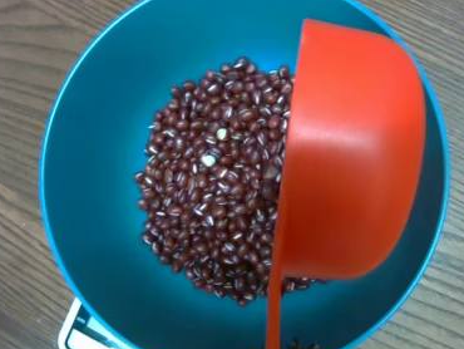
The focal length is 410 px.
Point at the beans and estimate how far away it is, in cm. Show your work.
Pixel: (210, 187)
Edges: (194, 286), (222, 65)
Span in the image = sqrt((222 - 194)**2 + (286 - 65)**2) = 223 px
Real span ~ 11.7 cm
Depth = focal length * real span / span in the image = 410 * 11.7 / 223 = 21.5 cm
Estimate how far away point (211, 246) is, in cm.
21.3
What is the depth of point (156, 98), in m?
0.21
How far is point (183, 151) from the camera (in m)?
0.21
